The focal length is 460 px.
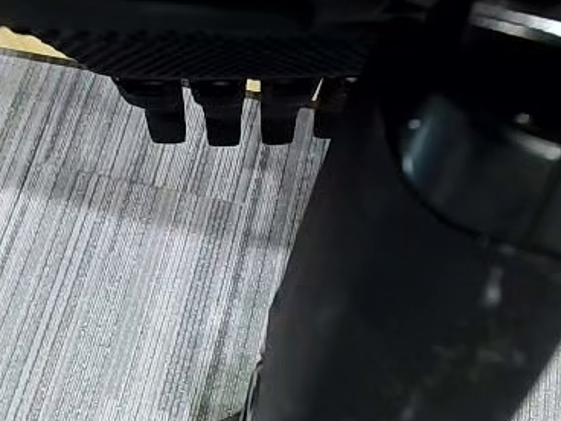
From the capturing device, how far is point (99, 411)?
0.584 metres

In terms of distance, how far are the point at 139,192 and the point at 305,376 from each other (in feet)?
2.053

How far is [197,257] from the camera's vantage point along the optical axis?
634mm

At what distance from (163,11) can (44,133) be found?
2.377 ft

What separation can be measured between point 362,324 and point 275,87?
85mm

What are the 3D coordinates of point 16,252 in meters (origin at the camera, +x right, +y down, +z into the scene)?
(-0.376, 0.060, 0.639)

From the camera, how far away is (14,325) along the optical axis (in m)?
0.613

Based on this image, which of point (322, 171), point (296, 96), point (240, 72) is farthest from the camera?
point (296, 96)

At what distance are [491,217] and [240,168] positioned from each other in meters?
0.624

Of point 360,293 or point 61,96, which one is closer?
point 360,293

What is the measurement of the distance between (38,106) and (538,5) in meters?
0.775

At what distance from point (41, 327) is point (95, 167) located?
0.767 feet

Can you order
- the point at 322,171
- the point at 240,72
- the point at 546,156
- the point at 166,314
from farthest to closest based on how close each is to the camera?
1. the point at 166,314
2. the point at 240,72
3. the point at 322,171
4. the point at 546,156

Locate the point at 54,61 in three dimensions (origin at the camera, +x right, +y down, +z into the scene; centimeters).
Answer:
(-36.1, -23.7, 71.1)

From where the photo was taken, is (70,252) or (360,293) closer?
(360,293)

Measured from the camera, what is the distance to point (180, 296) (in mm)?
620

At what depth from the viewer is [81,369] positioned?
1.957ft

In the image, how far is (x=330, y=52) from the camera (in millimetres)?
76

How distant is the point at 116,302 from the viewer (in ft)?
2.030

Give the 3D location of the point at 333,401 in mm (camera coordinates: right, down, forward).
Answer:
(8, 28, 70)

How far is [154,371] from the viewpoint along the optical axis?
1.952 feet

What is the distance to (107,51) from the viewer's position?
0.255 feet

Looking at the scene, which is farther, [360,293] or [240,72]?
[240,72]
